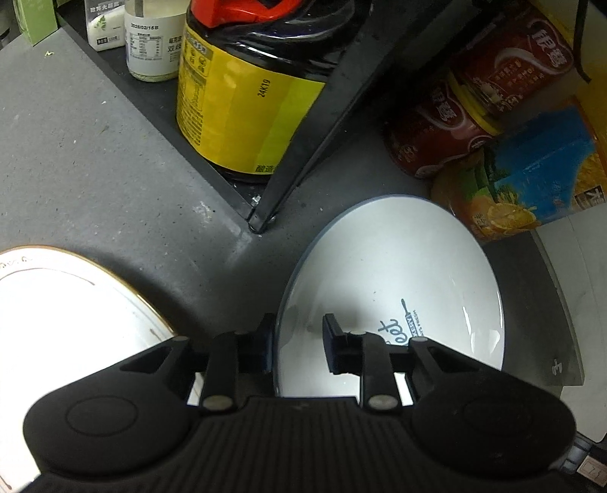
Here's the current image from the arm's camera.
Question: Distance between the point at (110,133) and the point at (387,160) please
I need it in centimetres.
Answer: about 22.0 cm

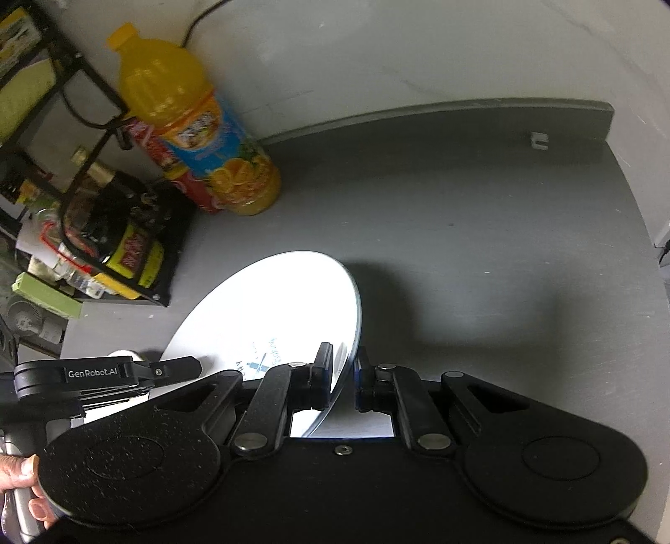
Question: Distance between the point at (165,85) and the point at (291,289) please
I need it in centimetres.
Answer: about 21.8 cm

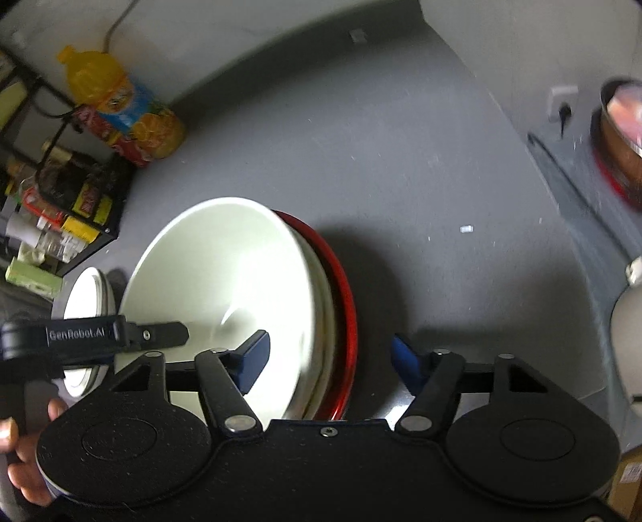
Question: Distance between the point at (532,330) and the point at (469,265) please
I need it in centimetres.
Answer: about 6.5 cm

